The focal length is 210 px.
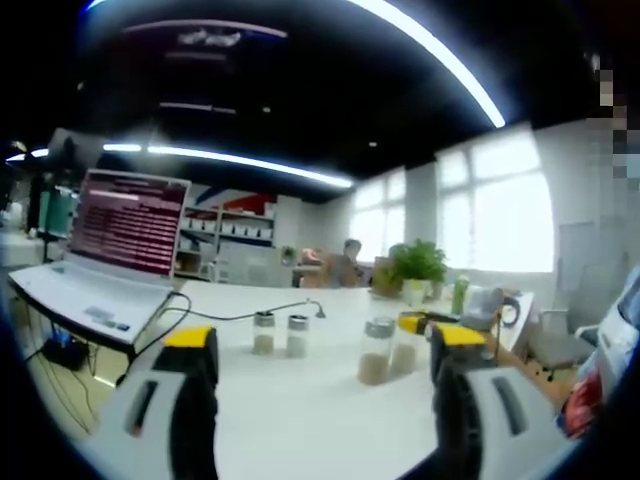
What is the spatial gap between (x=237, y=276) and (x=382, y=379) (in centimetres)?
143.6

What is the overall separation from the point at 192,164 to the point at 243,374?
5432mm

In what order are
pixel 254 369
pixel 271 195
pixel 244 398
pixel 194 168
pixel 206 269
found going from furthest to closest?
1. pixel 271 195
2. pixel 194 168
3. pixel 206 269
4. pixel 254 369
5. pixel 244 398

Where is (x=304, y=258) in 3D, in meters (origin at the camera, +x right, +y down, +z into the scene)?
(-0.383, 0.380, 3.725)

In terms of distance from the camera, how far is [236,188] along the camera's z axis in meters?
5.172

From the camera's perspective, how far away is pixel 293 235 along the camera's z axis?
565.1 centimetres

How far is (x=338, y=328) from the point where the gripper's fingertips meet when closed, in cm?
55.1

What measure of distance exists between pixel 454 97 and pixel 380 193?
2497 mm

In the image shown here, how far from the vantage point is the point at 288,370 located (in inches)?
13.38

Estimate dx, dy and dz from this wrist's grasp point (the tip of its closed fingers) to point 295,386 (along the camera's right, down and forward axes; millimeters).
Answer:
(-49, 203, 162)

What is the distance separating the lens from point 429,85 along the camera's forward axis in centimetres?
160.5

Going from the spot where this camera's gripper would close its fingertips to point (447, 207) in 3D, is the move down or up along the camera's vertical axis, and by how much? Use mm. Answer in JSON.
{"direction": "up", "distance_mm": 473}

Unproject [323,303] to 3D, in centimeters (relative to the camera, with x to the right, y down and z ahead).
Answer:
(-1.1, 31.5, 96.1)

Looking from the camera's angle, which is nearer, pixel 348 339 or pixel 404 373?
pixel 404 373

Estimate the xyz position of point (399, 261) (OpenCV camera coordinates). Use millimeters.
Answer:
(422, 139, 1141)

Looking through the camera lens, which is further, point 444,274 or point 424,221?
point 424,221

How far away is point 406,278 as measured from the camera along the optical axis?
112.4 cm

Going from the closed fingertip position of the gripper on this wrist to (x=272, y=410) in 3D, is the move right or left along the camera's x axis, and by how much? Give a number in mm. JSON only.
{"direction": "left", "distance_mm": 73}

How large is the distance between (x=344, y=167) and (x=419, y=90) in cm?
241.8

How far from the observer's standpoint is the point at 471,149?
7.204ft

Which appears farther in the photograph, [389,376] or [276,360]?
[276,360]

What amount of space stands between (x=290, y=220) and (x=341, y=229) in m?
1.485

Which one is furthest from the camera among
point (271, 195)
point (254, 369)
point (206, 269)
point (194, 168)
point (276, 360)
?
point (271, 195)

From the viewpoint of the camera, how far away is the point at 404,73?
5.036 ft

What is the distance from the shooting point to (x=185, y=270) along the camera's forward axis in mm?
4267

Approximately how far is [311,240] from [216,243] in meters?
2.596

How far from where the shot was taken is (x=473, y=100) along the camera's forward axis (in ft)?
5.237
